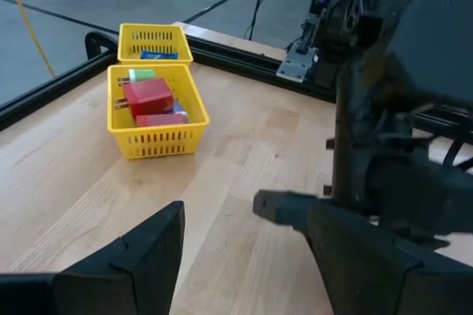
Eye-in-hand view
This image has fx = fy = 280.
fingertip-to-yellow bin seen at column 162, row 140 lateral offset (centimetres; positive means right) = -8
forward gap from the jaw tips along the tool axis to the yellow bin seen at column 162, row 140 (centimetres) = 22
